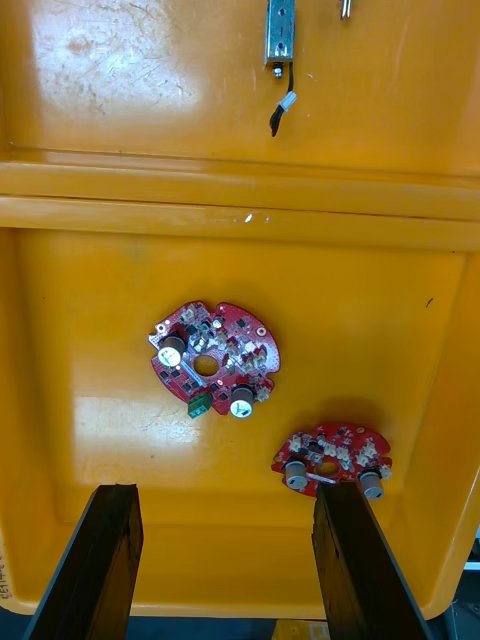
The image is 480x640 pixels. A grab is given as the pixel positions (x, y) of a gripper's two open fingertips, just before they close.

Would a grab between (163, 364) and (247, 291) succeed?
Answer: Yes

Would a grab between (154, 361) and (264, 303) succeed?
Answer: Yes

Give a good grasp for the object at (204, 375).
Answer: [[213, 286], [289, 378]]

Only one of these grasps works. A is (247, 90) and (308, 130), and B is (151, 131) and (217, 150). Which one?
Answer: A

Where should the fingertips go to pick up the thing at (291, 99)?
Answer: [[250, 106], [296, 131]]

